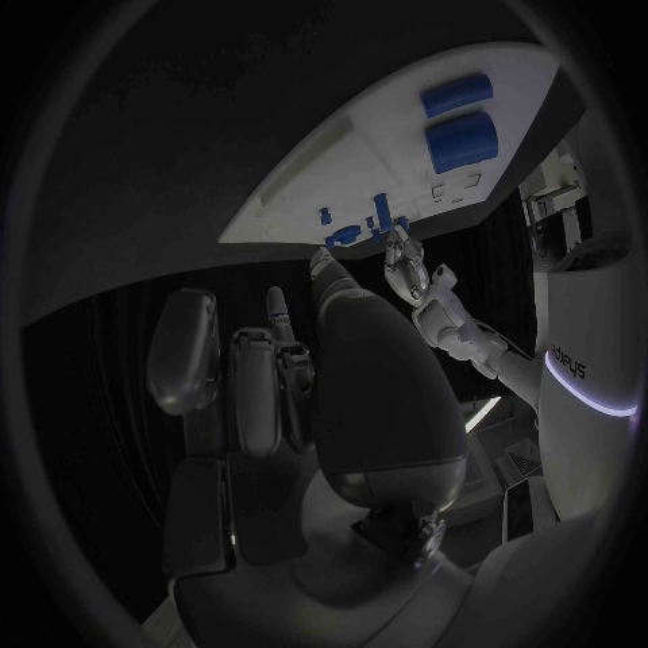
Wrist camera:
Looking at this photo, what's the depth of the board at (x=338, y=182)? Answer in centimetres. 15.7 cm.
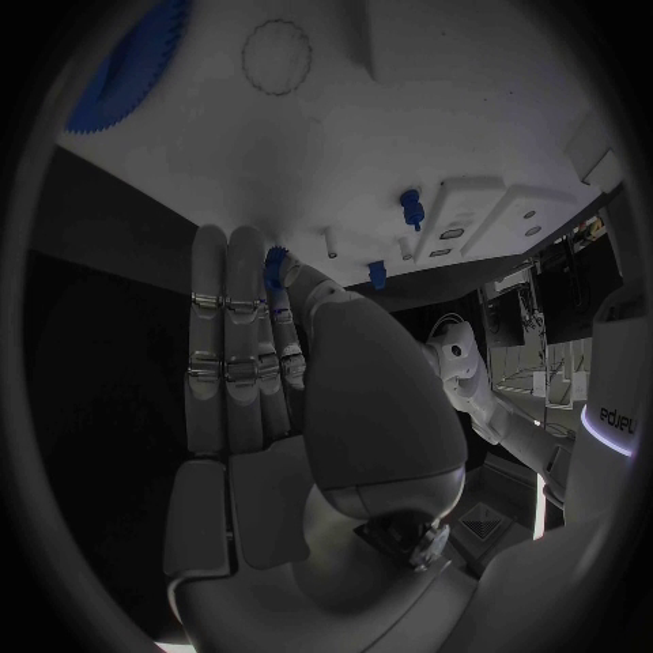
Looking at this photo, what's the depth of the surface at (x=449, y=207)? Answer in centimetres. 10.3 cm.
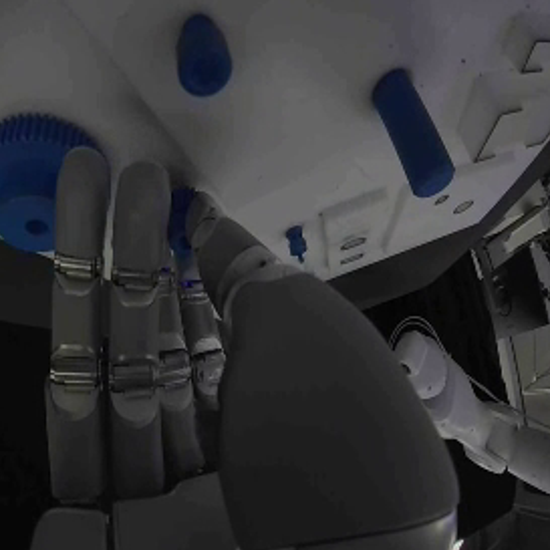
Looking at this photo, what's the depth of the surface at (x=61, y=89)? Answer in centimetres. 6.5 cm.
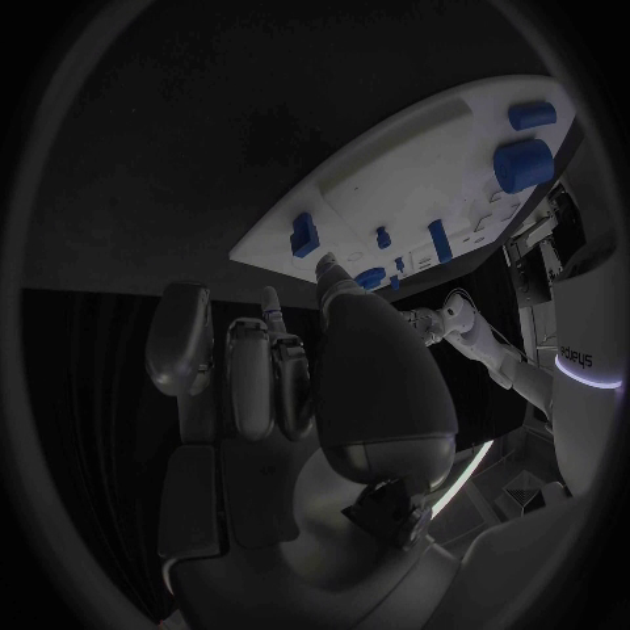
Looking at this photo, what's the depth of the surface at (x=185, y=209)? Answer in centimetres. 10.7 cm.
